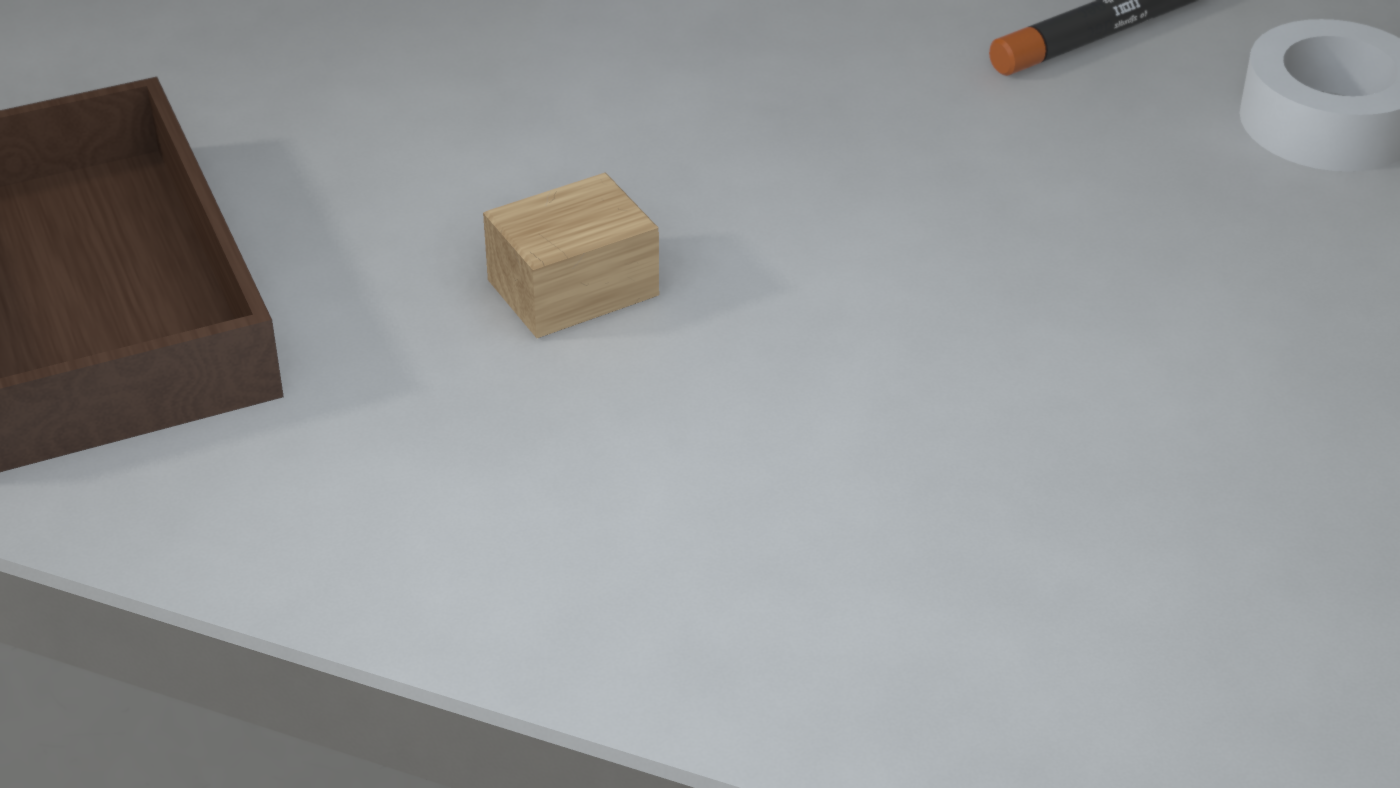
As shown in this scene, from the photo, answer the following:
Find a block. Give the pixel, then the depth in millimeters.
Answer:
(571, 254), 571 millimeters

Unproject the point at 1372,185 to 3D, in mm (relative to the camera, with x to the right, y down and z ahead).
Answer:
(188, -58, 636)

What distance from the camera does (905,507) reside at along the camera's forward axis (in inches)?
21.08

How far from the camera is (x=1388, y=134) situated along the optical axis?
636 millimetres

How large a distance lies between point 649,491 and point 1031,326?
116 mm

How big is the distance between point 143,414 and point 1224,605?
259 millimetres

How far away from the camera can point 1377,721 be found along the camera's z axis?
48.5 centimetres

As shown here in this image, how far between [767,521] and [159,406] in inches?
5.92

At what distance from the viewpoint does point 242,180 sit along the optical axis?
636 millimetres

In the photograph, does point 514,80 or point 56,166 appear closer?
point 56,166

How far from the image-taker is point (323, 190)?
0.632 meters

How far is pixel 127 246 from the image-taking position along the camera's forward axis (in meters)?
0.607

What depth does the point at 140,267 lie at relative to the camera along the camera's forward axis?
1.968 ft

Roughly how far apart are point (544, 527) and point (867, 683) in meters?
0.087

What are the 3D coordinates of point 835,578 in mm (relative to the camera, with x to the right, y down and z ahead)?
(31, 42, 517)

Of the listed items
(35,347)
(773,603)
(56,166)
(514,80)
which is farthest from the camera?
(514,80)

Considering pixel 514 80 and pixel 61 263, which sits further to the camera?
pixel 514 80

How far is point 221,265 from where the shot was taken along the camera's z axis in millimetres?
580
